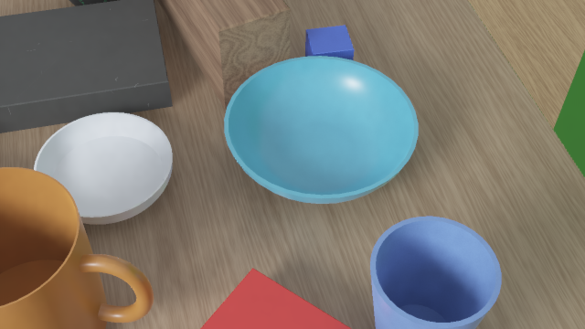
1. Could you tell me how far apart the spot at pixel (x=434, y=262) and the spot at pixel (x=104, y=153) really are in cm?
26.2
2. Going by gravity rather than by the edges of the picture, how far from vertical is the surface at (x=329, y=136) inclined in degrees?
90
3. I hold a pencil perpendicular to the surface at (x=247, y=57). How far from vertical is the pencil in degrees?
90
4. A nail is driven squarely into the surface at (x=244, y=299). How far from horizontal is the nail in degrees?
90
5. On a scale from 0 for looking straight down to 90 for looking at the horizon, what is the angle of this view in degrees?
40
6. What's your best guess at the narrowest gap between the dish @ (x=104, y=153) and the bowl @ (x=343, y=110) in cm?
4.2
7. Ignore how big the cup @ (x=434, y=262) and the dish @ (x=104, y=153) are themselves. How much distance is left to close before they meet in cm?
17.0
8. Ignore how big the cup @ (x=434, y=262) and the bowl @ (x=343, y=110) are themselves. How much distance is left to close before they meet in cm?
6.3
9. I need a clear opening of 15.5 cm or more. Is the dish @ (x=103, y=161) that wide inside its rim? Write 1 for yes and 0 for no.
0
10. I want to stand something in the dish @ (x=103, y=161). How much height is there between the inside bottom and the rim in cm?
1.7
